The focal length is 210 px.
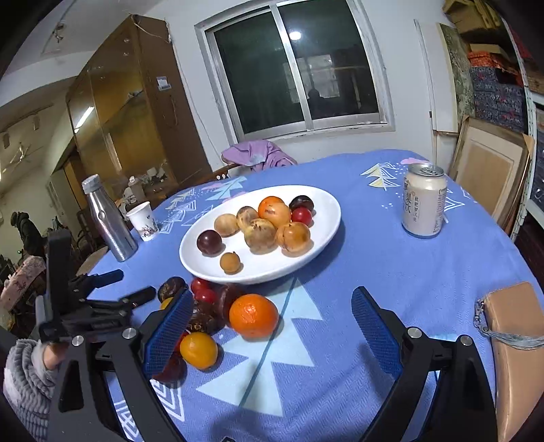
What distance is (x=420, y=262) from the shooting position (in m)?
0.206

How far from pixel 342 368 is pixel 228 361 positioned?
108mm

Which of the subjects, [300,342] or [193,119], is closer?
[300,342]

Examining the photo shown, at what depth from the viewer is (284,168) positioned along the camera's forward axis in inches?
24.18

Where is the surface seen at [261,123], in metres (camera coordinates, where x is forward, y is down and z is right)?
(1.458, -0.832, -0.086)

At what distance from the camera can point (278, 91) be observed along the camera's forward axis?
4.184 ft

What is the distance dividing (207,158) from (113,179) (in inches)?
36.12

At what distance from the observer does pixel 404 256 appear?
0.737 feet

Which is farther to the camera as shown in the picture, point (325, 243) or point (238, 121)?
point (238, 121)

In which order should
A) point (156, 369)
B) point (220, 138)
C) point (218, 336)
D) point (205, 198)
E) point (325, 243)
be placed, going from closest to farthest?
point (156, 369) < point (218, 336) < point (325, 243) < point (205, 198) < point (220, 138)

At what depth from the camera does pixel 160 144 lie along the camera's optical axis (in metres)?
1.092

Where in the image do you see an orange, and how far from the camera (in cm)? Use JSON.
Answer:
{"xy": [274, 211], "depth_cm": 31.0}

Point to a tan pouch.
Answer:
(513, 326)

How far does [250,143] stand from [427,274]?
1.181 m

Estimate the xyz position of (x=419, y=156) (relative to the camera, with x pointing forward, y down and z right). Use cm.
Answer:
(45.7, -21.3, 41.3)

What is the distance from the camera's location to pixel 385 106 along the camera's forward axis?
3.550 ft

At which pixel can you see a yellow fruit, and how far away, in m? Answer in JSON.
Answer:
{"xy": [198, 350], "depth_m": 0.161}

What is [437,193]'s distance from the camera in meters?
0.197

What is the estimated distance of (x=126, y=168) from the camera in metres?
1.331

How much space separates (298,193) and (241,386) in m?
0.330

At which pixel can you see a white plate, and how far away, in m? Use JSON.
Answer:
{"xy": [326, 217], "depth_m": 0.311}

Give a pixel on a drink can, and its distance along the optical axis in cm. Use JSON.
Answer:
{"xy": [423, 200], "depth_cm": 21.1}
